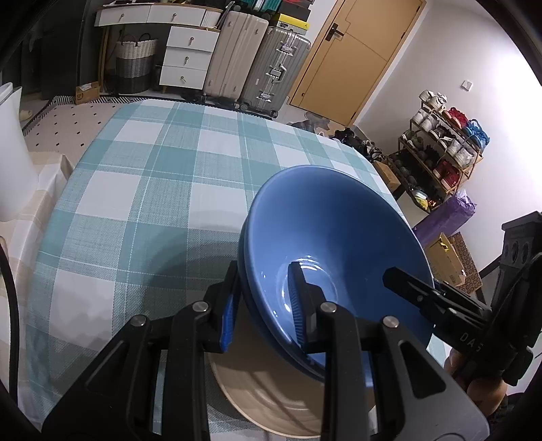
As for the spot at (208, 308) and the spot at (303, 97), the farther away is the spot at (303, 97).
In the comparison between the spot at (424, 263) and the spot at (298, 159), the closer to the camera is the spot at (424, 263).
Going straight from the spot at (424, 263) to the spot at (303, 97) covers 2624 millimetres.
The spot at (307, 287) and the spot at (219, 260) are 160 millimetres apart.
